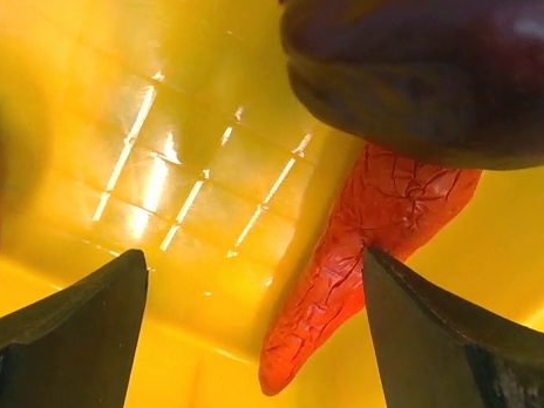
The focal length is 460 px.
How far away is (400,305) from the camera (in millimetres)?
109

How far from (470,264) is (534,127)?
2.68 inches

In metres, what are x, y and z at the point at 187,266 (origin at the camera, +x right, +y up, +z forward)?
(-0.037, -0.027, 0.199)

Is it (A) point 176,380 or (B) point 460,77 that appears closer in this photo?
(B) point 460,77

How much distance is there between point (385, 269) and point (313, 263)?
0.050 meters

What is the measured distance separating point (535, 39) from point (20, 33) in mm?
148

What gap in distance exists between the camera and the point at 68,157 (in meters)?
0.172

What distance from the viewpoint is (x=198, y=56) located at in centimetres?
15.1

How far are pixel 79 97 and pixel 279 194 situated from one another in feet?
0.262

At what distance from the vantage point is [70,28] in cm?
14.8

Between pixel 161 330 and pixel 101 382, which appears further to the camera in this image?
pixel 161 330

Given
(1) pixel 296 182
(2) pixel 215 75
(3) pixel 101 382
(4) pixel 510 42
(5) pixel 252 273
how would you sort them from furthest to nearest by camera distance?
(5) pixel 252 273
(1) pixel 296 182
(2) pixel 215 75
(3) pixel 101 382
(4) pixel 510 42

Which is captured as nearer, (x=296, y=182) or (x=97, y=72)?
(x=97, y=72)

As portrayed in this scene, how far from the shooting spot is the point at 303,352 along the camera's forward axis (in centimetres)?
19.0

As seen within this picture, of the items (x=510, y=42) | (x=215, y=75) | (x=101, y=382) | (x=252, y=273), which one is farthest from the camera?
(x=252, y=273)

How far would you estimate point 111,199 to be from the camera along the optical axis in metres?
0.182

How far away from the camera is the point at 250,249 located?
193 mm

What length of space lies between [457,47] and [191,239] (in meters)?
0.131

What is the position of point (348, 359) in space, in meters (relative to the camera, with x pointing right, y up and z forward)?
(0.032, -0.065, 0.194)

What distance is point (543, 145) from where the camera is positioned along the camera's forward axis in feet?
0.327

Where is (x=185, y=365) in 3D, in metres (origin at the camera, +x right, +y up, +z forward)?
(-0.039, -0.073, 0.208)

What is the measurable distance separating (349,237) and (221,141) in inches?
2.26

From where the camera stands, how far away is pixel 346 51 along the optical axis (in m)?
0.104
